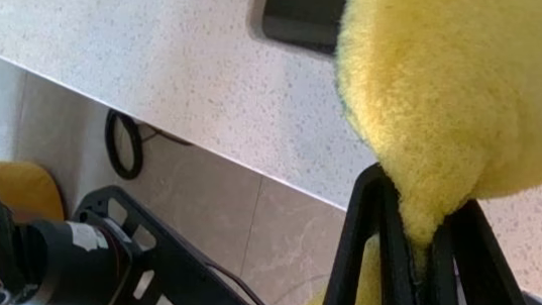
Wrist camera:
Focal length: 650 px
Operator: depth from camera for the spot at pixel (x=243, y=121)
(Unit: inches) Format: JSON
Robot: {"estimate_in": 21.4}
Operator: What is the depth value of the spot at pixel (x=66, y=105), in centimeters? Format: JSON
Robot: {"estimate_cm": 225.6}
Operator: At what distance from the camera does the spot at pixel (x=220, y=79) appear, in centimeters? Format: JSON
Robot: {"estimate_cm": 56.2}
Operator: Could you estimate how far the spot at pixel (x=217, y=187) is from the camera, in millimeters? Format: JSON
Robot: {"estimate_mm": 1818}
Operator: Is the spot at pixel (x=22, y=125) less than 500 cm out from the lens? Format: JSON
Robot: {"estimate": true}
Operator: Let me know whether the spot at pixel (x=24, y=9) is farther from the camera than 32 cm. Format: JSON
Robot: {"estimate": true}
